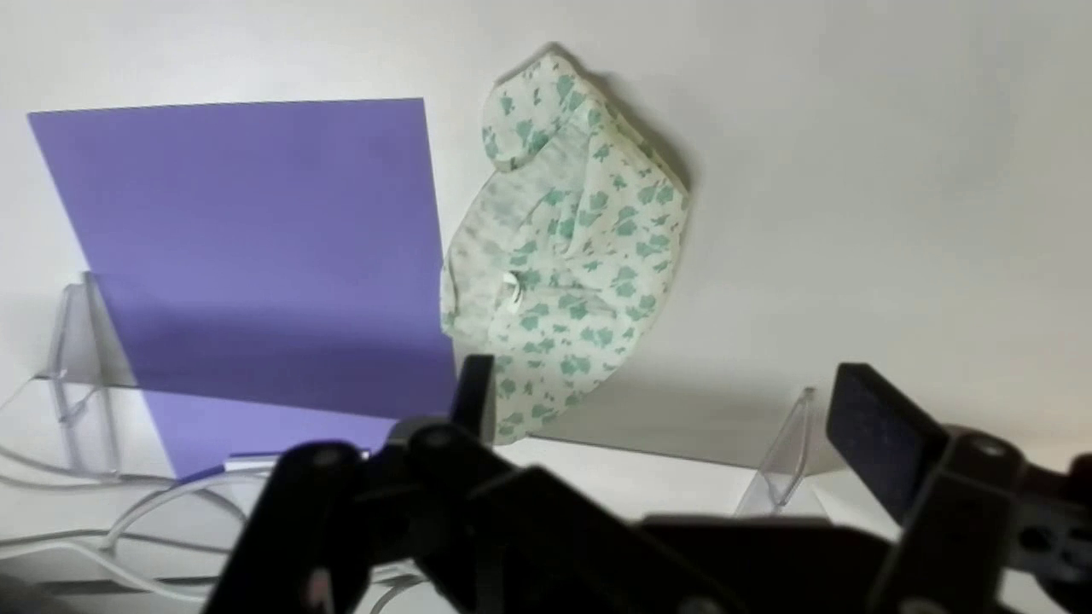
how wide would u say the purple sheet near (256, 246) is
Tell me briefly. Width-wise, the purple sheet near (256, 246) comes in at 25.7 centimetres.
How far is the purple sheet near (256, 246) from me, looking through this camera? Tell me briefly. The distance from the camera to the purple sheet near (256, 246) is 47.0 centimetres.
